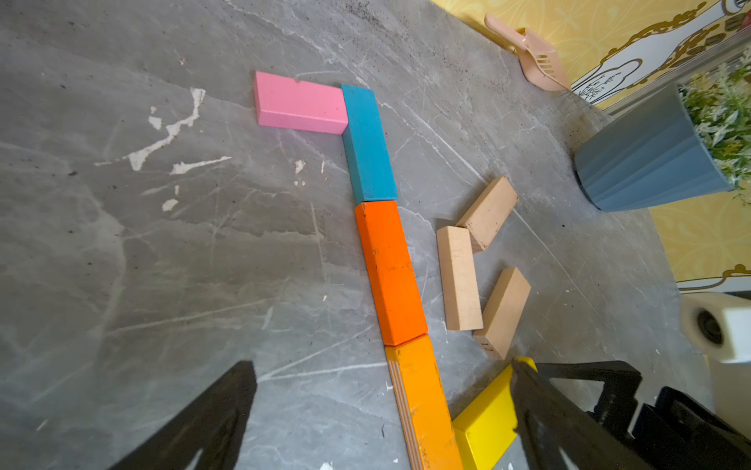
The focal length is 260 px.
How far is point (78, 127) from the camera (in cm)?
12.8
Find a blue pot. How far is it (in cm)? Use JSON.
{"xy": [645, 163], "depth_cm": 31.7}
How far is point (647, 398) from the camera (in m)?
0.312
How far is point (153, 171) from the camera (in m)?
0.138
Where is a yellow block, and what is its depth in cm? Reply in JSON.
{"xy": [486, 422], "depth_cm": 17.6}
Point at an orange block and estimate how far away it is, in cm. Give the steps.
Location: (403, 322)
Edge pixels: (369, 276), (412, 266)
Size in the image = sqrt((412 - 369)^2 + (276 - 266)^2) = 44 px
True size ≈ 3.1 cm
Depth = focal length * true size / size in the image = 260 * 3.1 / 44 = 18.3 cm
